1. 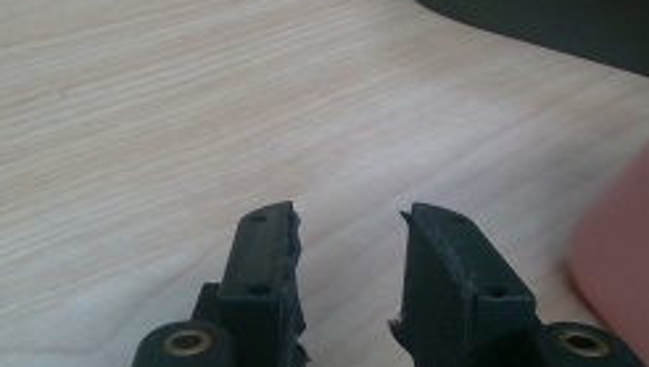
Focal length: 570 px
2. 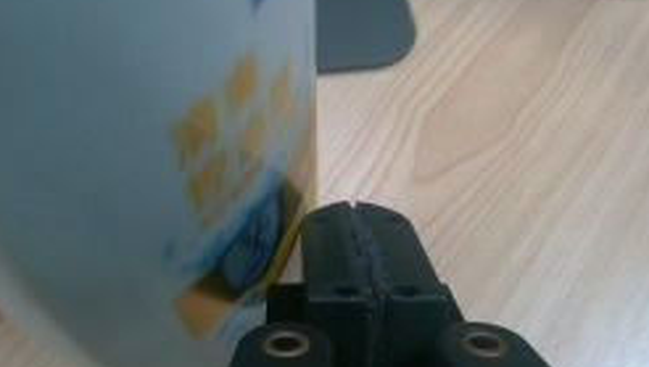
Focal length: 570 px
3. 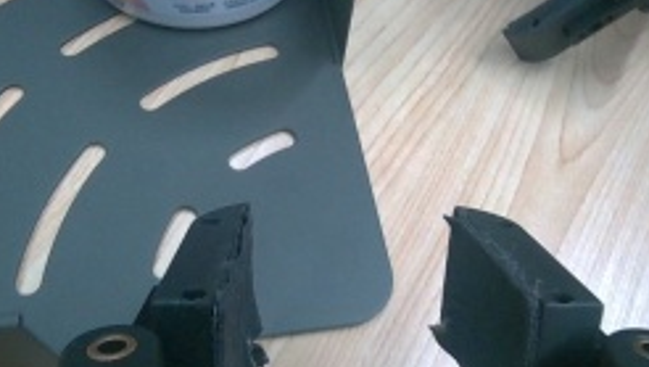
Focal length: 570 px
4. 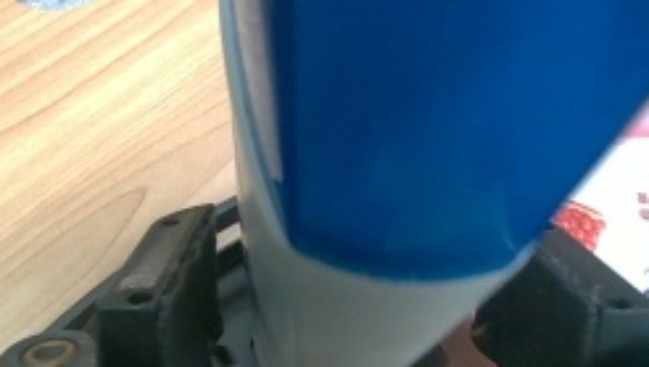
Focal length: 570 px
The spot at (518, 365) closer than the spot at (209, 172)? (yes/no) yes
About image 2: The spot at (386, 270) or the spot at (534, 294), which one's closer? the spot at (386, 270)
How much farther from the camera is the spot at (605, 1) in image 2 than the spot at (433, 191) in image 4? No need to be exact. 169 mm
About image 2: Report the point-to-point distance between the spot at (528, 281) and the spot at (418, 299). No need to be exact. 78 mm
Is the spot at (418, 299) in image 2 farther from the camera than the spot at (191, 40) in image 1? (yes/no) no
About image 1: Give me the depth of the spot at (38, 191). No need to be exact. 146 mm
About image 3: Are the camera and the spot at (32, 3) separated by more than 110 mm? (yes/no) yes
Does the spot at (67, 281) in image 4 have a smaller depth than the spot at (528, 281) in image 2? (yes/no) no
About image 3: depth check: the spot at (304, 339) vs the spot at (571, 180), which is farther the spot at (571, 180)
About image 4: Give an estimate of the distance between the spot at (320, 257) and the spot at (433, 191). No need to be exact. 13 mm
